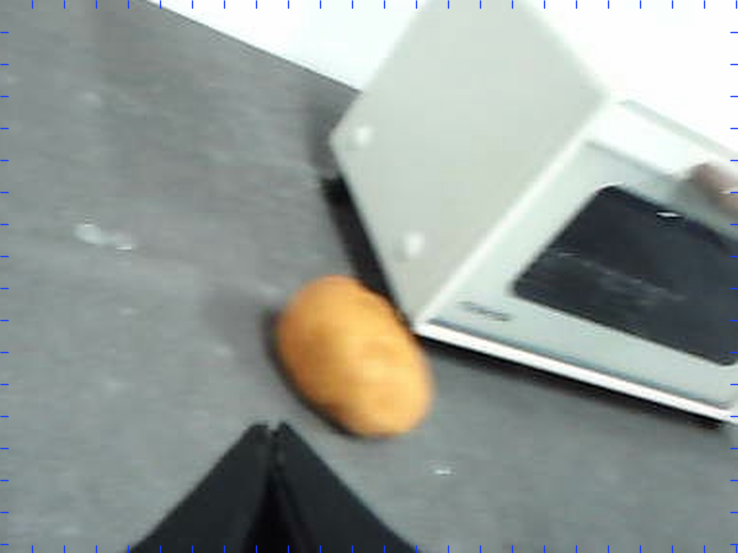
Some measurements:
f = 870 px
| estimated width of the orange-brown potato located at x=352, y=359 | 0.067 meters. |
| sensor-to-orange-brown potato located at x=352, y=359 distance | 0.438 meters. |
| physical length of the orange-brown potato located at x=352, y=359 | 0.094 meters. |
